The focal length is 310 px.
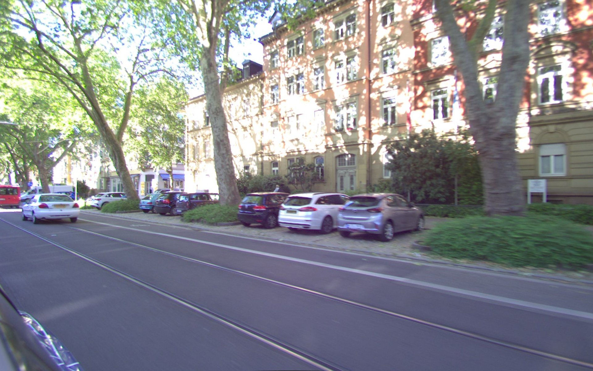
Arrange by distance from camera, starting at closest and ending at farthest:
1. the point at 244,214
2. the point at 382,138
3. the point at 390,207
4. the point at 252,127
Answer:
the point at 390,207
the point at 244,214
the point at 382,138
the point at 252,127

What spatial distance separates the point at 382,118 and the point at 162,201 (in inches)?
617

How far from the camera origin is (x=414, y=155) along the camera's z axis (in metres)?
16.2

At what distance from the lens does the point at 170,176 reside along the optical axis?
134 ft

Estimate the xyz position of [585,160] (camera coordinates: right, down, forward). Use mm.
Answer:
(13948, -1096, 14640)

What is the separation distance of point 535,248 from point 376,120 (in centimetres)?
1673

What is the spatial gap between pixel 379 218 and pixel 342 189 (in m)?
14.5

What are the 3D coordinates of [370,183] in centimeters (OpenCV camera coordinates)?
(569, -5, 2221)

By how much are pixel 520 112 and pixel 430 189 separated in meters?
9.46

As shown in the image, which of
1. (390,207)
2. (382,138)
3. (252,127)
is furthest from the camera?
(252,127)

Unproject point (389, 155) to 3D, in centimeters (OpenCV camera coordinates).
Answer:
(586, -171, 1849)

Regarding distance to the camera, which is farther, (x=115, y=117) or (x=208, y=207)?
(x=115, y=117)

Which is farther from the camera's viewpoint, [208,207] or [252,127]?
[252,127]

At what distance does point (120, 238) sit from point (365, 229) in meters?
7.69

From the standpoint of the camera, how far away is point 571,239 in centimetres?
613

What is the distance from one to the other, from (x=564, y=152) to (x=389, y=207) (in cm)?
1238

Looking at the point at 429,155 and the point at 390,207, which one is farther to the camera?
the point at 429,155

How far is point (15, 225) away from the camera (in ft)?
47.6

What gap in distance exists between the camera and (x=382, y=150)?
18.4 m

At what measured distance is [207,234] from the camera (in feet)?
38.2

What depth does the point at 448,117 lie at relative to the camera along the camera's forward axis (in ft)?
76.3

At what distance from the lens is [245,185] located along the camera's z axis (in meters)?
26.9

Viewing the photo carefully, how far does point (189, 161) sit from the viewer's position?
38874 millimetres
